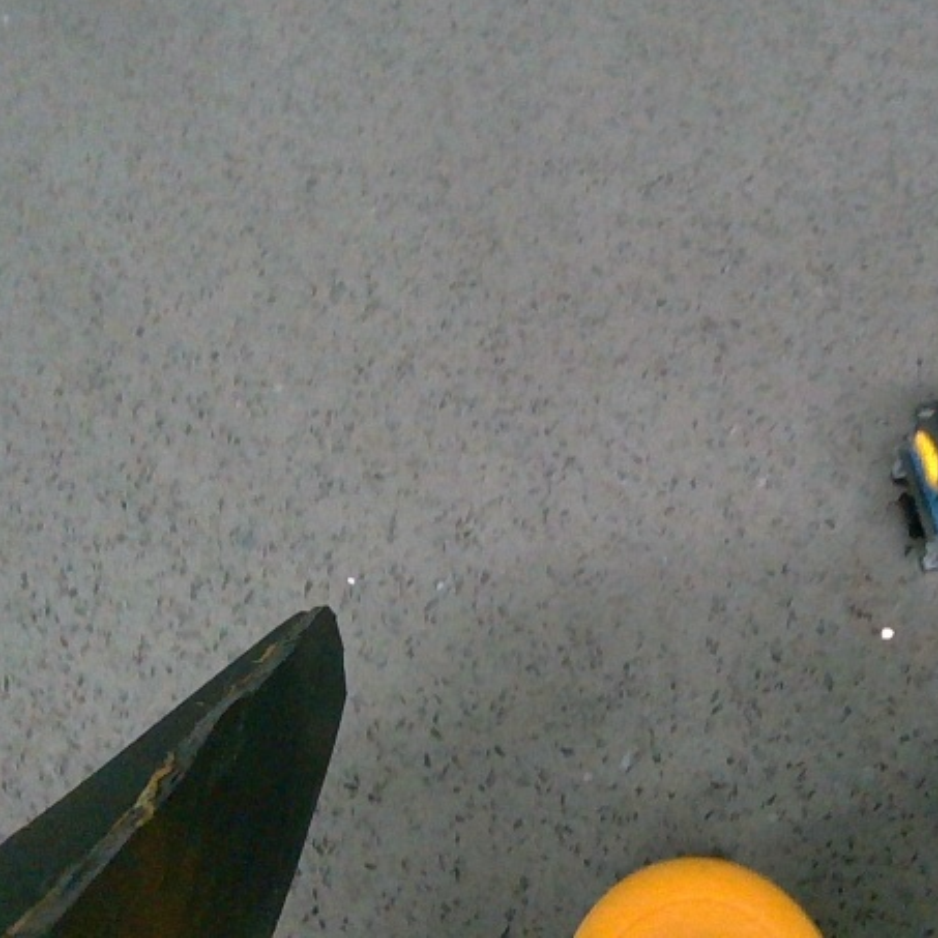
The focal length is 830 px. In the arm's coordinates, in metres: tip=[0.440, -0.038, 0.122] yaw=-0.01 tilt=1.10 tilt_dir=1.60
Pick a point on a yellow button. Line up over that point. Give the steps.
Yellow button: pixel (682, 897)
Spot straight below the gripper: (655, 790)
Gap right in the picture ≈ 0.002 m
Gap up in the picture ≈ -0.027 m
Picture right, in the arm's axes = (cos(yaw), sin(yaw)) = (cos(-0.01), sin(-0.01)) = (1.000, -0.010)
Picture up, in the arm's axes = (-sin(yaw), cos(yaw)) = (0.010, 1.000)
Move = gap right × picture right + gap up × picture up = 0.002 × (1.000, -0.010) + (-0.027) × (0.010, 1.000) = (0.002, -0.027) m
Target = tip + move = (0.440, -0.038) + (0.002, -0.027) = (0.442, -0.065) m
Length of the move = √(0.002² + (-0.027)²) = 0.027 m
Lined up already (within 0.02 m)? 0.027 ≥ 0.02, so no
